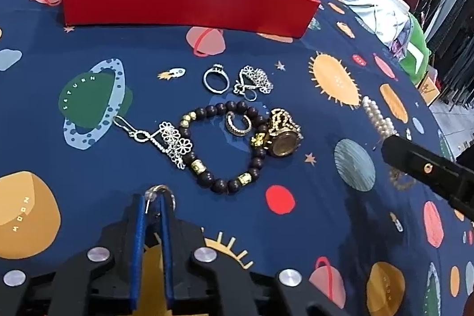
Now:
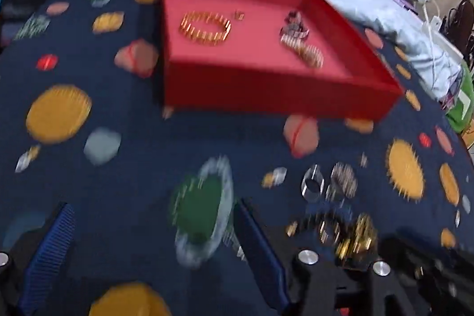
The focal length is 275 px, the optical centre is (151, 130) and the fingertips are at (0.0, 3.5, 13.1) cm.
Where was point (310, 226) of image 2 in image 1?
[216, 114]
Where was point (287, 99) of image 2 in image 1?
[189, 8]
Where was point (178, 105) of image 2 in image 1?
[80, 23]
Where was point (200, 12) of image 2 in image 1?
out of view
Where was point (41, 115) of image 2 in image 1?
out of view
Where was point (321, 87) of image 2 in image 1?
out of view
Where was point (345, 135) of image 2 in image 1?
[257, 42]
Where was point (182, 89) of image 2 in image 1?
[81, 4]
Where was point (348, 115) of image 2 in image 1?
[262, 29]
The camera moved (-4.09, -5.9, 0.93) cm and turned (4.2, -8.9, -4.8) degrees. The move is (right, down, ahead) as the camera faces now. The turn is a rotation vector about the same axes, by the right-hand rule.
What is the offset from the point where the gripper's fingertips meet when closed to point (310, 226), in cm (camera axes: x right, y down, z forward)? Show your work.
In image 1: (216, 114)
Lens distortion: too large to triangulate
Depth: about 15.9 cm
Right of the camera: about 11.0 cm
Down from the camera: about 6.7 cm
Offset = (right, down, depth) - fingertips = (11.0, 6.7, 15.9) - (0.0, 3.5, 13.1) = (11.0, 3.2, 2.8) cm
Between the fingers? no
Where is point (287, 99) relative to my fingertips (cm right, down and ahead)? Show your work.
In image 1: (189, 8)
Lens distortion: too large to triangulate
Depth: about 20.2 cm
Right of the camera: about 11.0 cm
Down from the camera: about -2.5 cm
Offset = (right, down, depth) - fingertips = (11.0, -2.5, 20.2) - (0.0, 3.5, 13.1) = (11.0, -6.0, 7.1) cm
Between the fingers? no
